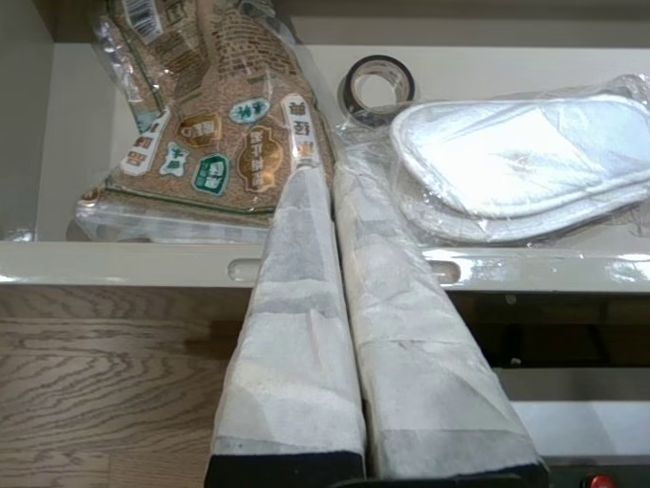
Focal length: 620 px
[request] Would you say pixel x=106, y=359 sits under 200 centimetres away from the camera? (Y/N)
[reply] Y
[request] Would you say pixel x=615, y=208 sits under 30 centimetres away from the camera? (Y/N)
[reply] N
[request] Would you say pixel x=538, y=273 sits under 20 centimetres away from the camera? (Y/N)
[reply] N
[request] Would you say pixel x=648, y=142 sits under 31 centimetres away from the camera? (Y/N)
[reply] N
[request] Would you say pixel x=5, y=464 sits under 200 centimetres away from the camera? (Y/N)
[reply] Y
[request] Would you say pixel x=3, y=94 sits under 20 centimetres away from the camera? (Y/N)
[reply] N
